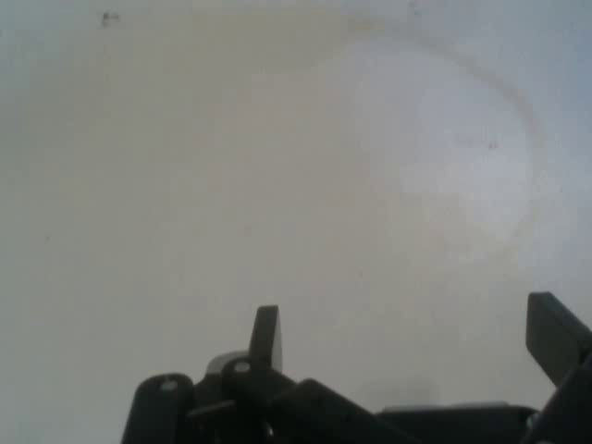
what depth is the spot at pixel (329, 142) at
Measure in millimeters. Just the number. 303
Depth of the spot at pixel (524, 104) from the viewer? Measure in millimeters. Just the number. 301
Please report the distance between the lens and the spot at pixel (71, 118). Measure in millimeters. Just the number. 315
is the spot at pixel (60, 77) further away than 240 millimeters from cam yep
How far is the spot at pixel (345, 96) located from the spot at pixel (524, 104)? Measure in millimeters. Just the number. 95
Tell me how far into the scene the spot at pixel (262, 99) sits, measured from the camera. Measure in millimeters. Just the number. 311
